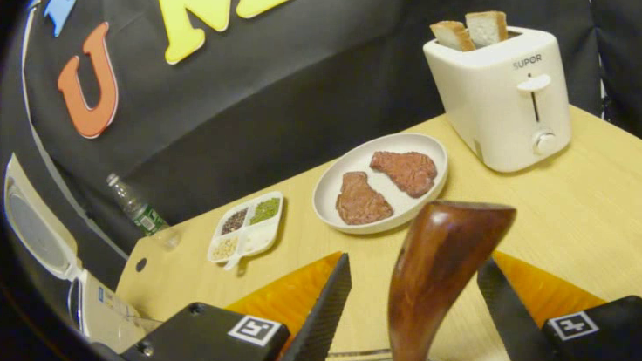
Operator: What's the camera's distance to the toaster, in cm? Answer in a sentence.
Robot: I'd say 21 cm.
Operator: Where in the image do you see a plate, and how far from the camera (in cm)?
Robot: (350, 164), 46 cm
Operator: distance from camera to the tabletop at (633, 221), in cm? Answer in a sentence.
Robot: It's 13 cm away.
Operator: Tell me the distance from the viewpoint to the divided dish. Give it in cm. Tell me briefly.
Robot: 47 cm from the camera.
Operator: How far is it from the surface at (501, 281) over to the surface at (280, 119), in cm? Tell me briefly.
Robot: 57 cm
